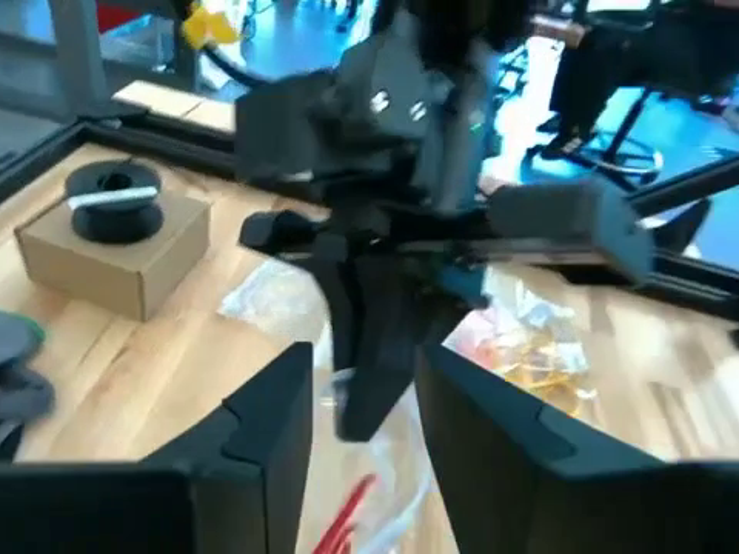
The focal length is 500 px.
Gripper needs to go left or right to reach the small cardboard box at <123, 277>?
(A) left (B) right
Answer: A
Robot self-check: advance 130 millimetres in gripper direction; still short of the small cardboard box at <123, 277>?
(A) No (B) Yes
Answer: B
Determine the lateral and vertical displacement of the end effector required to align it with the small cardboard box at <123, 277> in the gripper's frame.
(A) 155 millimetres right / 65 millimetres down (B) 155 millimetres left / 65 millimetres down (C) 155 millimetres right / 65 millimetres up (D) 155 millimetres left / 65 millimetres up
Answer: B
